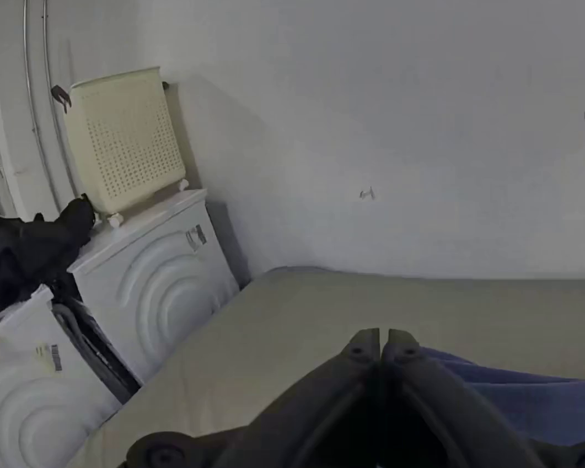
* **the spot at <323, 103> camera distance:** 851 mm
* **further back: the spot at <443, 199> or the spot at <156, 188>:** the spot at <156, 188>
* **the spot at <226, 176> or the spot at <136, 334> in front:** the spot at <136, 334>
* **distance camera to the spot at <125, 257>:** 891 mm
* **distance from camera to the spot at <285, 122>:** 953 mm
